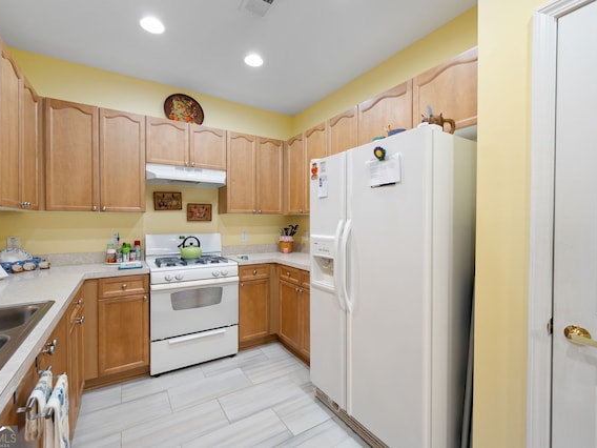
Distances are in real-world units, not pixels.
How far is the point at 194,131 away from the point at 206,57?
0.69 m

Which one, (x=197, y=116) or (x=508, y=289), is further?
(x=197, y=116)

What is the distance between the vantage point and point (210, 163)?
290 cm

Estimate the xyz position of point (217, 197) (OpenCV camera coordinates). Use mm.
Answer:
(-970, -315, 3273)

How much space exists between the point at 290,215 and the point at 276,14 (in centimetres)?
210

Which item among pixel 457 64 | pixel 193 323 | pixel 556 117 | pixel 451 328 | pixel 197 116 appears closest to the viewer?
pixel 556 117

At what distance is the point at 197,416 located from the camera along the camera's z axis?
1897 mm

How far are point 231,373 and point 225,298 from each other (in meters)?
0.66

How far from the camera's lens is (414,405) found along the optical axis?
1.40 m

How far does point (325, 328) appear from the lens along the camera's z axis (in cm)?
199

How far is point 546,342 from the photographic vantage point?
1.10 metres

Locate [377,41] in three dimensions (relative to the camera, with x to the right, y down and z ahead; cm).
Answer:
(63, -147, 229)

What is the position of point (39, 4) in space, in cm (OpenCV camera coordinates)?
(-172, -146, 179)

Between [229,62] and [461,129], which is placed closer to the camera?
[461,129]

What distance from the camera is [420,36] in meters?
2.25

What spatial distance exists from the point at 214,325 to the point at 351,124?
2.23m

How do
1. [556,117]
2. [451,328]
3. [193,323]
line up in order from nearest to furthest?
[556,117], [451,328], [193,323]

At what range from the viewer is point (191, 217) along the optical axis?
3.09m

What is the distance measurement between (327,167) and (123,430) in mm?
2174

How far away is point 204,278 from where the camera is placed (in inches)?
99.9

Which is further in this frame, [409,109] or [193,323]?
[193,323]

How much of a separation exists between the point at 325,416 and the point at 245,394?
63cm

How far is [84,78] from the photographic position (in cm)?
251
